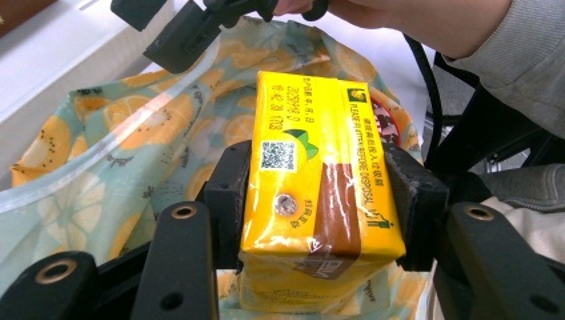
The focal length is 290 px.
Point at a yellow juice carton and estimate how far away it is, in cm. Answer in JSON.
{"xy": [323, 238], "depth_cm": 7.2}
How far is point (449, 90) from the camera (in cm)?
155.0
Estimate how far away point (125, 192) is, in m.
0.131
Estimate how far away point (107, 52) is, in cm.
21.3
